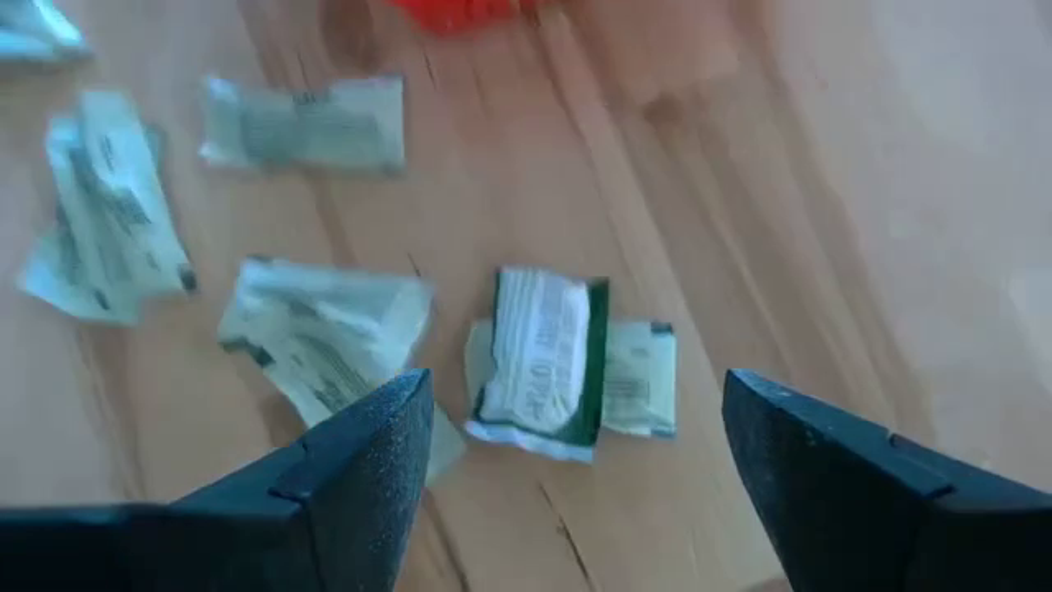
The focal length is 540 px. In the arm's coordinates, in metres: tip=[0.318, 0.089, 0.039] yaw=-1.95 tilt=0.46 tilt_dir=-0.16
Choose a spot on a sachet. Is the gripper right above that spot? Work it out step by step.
Sachet: pixel (544, 357)
Where the gripper would land: (586, 379)
Error right in the picture ≈ -0.011 m
Error up in the picture ≈ 0.005 m
Picture right, in the arm's axes = (cos(yaw), sin(yaw)) = (cos(-1.95), sin(-1.95)) = (-0.370, -0.929)
Picture up, in the arm's axes = (-sin(yaw), cos(yaw)) = (0.929, -0.370)
Move = error right · picture right + error up · picture up = -0.011 · (-0.370, -0.929) + 0.005 · (0.929, -0.370) = (0.009, 0.008) m
Goal = tip + move = (0.318, 0.089) + (0.009, 0.008) = (0.327, 0.097) m
Length of the move = √(0.009² + 0.008²) = 0.012 m
Lined up (within 0.02 m)? 0.012 < 0.02, so yes
